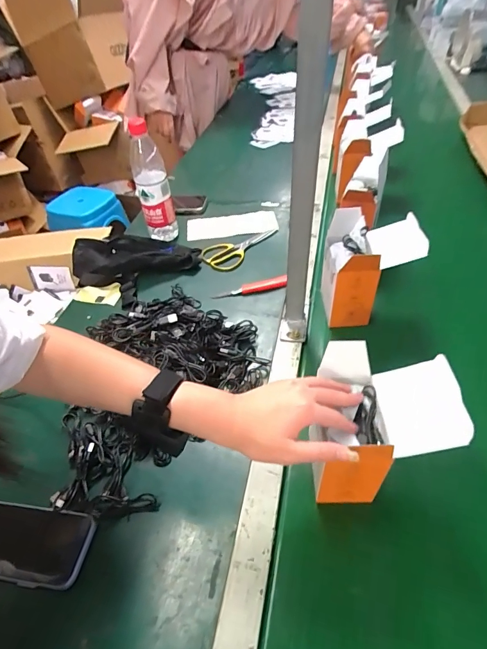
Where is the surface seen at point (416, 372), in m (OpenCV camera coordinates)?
(0.175, 0.051, 0.381)

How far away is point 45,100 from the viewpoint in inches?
72.53

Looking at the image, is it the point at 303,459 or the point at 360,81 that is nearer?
the point at 303,459

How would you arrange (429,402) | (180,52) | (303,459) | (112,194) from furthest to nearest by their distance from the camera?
1. (112,194)
2. (180,52)
3. (429,402)
4. (303,459)

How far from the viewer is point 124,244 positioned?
2.569 ft

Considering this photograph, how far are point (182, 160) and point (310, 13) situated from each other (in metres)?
1.111

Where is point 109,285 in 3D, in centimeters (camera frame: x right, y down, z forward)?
(-25.1, -6.9, 70.7)

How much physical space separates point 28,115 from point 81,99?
0.321 meters

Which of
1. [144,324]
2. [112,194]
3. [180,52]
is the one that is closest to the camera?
[144,324]

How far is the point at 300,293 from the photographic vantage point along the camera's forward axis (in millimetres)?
586

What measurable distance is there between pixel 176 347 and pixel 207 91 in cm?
118.8

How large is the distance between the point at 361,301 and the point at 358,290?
0.023 meters

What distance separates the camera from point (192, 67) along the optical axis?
1.341 meters

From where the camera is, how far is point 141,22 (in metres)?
1.170

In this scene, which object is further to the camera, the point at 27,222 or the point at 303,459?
the point at 27,222

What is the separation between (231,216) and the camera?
0.897m

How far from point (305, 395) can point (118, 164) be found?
1831 mm

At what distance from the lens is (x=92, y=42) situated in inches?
66.04

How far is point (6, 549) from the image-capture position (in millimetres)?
441

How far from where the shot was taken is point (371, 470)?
1.154ft

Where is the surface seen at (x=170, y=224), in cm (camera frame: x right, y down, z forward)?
(-15.5, -20.7, 82.1)

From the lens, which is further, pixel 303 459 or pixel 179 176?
pixel 179 176

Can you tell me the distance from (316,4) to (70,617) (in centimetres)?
70.9
